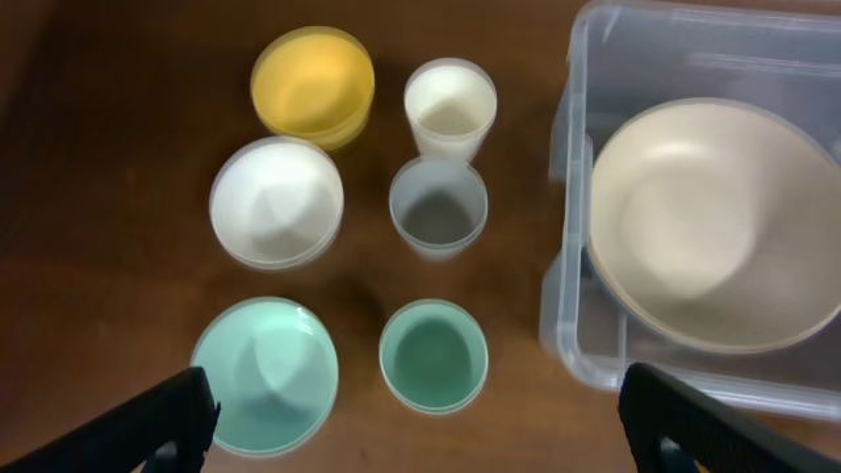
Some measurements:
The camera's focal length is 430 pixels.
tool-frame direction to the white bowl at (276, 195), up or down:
down
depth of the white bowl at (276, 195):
0.424 meters
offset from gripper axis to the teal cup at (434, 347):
0.010 meters to the right / 0.171 meters down
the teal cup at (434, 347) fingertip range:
0.274 meters
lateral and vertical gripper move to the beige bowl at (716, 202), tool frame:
0.271 meters to the right / 0.070 meters down
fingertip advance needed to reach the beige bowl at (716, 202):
0.293 meters
